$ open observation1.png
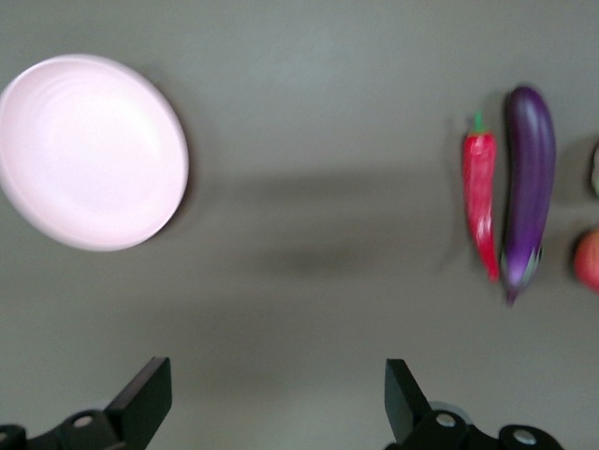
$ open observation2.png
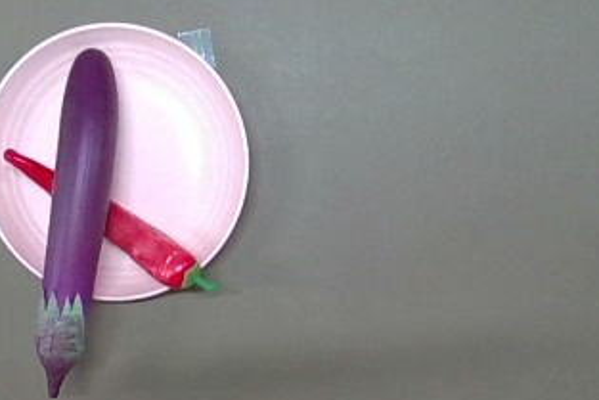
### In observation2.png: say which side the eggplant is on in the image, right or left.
left

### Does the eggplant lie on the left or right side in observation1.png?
right

